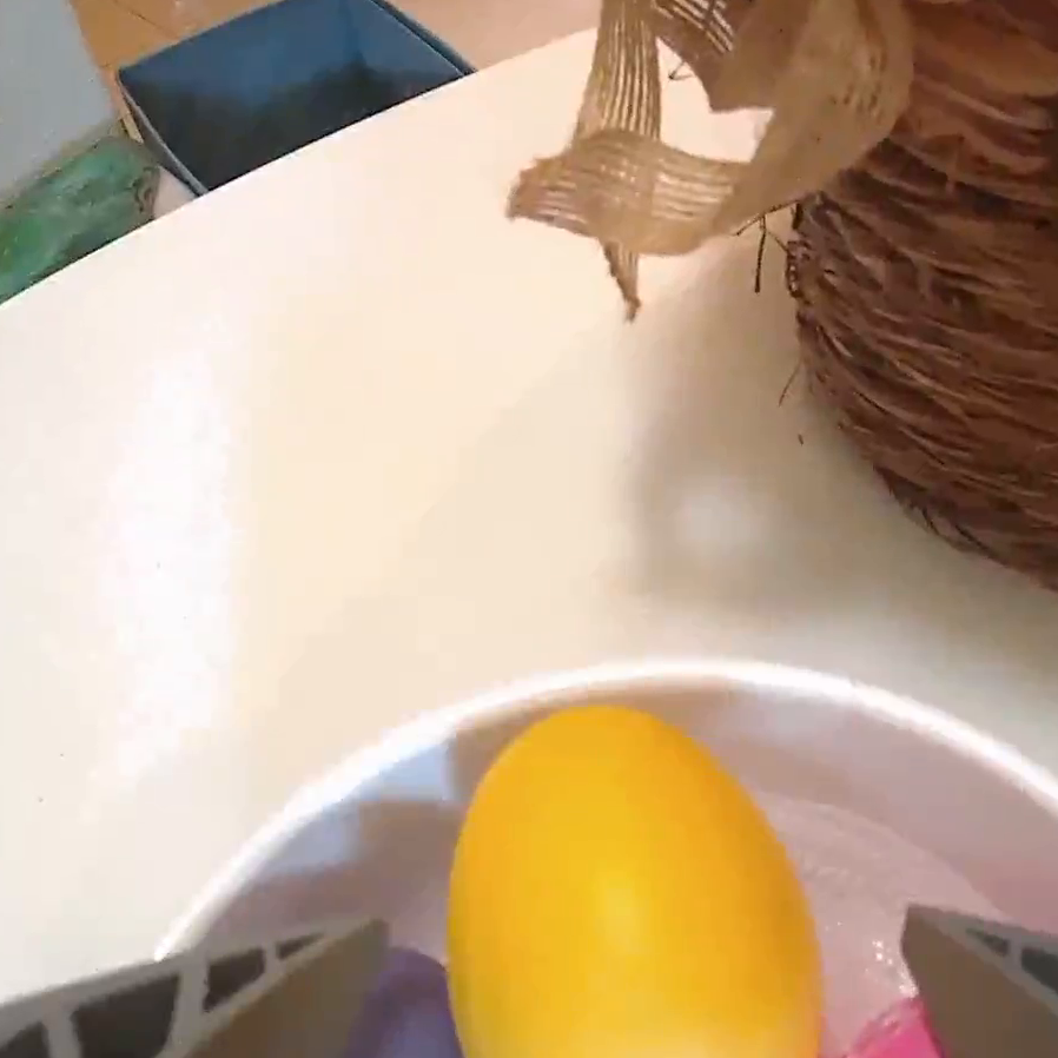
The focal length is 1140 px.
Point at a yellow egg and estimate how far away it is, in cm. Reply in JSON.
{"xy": [628, 919], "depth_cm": 11.4}
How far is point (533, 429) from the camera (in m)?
0.252
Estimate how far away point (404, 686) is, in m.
0.216
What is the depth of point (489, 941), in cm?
11.7
